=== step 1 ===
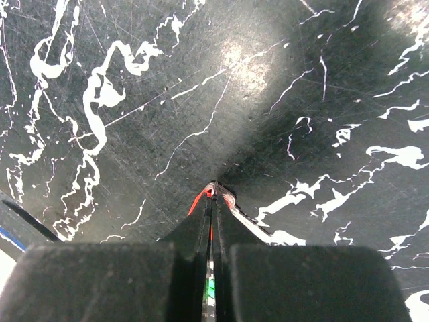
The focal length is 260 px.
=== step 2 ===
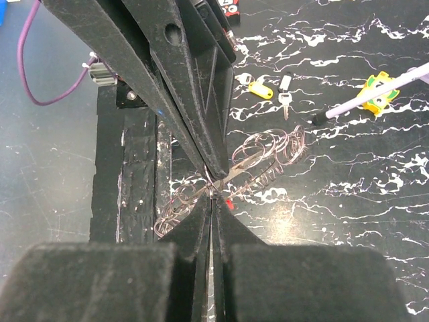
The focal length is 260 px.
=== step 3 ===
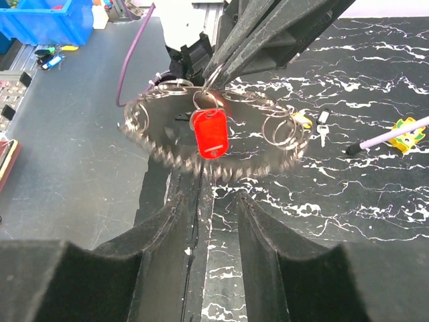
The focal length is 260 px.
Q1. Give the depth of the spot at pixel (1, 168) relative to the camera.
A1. Approximately 21.7 inches.

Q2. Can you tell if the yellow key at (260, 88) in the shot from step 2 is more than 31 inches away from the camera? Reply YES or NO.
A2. NO

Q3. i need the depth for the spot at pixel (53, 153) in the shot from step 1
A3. The camera is 8.0 inches from the spot at pixel (53, 153) in the shot from step 1.

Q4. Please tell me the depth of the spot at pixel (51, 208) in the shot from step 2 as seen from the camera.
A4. Close to 19.5 inches.

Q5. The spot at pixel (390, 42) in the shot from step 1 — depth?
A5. 3.6 inches.

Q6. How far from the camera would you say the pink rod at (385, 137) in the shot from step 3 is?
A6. 18.6 inches or so.

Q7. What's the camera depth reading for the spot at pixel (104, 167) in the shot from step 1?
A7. It's roughly 7.4 inches from the lens.

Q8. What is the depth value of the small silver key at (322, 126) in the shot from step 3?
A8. Approximately 22.3 inches.

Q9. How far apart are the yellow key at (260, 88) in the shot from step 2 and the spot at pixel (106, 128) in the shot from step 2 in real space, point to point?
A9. Close to 12.2 inches.

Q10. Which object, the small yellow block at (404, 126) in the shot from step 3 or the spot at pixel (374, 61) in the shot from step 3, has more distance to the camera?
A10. Farther: the spot at pixel (374, 61) in the shot from step 3

